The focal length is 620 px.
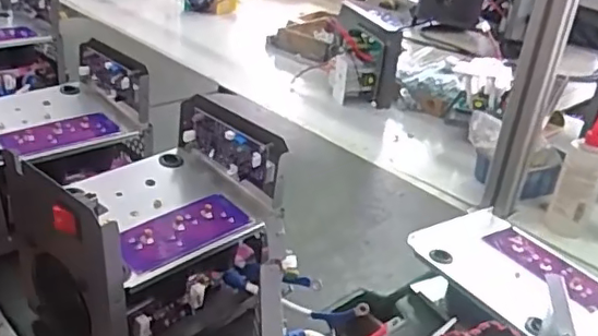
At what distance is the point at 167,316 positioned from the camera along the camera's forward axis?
59.1 centimetres

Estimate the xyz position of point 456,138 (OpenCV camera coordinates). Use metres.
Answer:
(0.283, -0.056, 1.139)

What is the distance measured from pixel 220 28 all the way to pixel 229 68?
0.255 m

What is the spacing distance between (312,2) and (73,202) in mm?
2040

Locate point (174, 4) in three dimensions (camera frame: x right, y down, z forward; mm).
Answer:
(-405, -527, 1949)

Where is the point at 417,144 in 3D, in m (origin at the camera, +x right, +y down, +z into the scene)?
(0.219, -0.045, 1.172)

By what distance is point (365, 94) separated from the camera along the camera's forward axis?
126.2cm

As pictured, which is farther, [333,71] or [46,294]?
[333,71]

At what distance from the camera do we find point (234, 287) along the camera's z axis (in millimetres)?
655

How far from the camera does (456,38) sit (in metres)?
1.834

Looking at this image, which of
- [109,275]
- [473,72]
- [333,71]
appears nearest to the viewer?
[109,275]

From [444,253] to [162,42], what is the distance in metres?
1.135

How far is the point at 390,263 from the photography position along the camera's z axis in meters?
0.774

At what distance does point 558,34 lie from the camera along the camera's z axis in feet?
2.613

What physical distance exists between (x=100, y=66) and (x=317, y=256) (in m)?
0.365

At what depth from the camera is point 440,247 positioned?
0.706 m

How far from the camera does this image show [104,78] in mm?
780

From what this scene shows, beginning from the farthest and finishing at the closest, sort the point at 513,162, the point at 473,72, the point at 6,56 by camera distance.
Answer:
the point at 473,72
the point at 6,56
the point at 513,162

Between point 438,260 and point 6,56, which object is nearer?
point 438,260

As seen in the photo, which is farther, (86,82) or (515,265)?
(86,82)

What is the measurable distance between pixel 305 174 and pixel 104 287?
0.526m

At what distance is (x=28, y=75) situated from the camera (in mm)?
1071

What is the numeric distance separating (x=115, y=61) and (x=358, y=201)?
39.8cm
